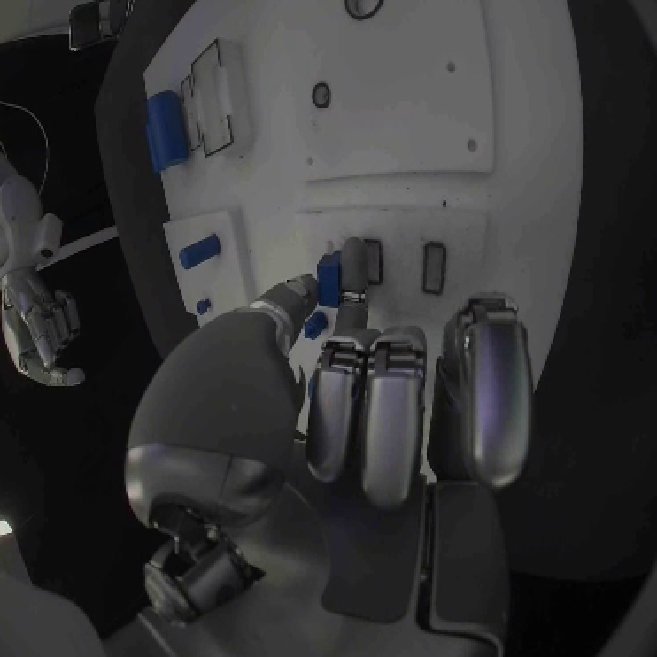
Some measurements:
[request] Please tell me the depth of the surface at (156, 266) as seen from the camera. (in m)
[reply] 0.345 m
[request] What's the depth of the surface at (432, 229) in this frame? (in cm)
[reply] 11.4 cm
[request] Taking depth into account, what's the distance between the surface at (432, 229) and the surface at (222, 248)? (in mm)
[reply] 172 mm
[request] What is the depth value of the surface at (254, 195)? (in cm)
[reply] 17.2 cm
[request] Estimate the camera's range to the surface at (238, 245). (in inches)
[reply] 7.5 in
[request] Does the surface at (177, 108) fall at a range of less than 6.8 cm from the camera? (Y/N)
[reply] N
